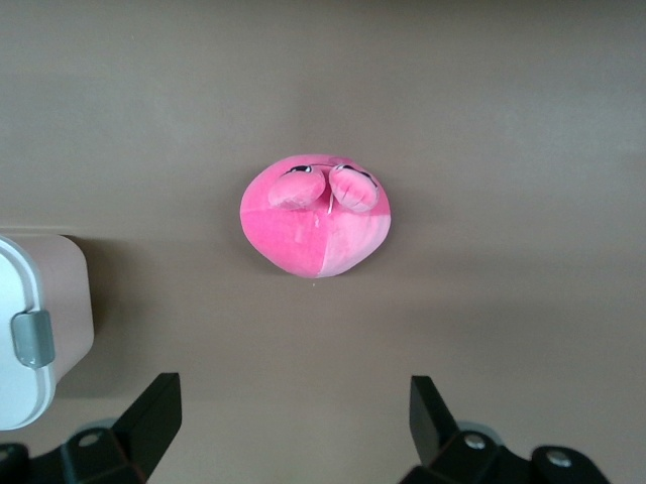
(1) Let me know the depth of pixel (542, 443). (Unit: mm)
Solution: 632 millimeters
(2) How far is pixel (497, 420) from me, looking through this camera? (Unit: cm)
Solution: 62.4 centimeters
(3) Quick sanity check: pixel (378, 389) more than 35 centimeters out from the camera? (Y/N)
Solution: Y
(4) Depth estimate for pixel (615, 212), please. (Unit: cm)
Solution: 56.6 centimeters
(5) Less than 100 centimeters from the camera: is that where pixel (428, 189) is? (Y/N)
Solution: Y
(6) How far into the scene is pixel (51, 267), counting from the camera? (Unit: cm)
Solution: 47.4 centimeters
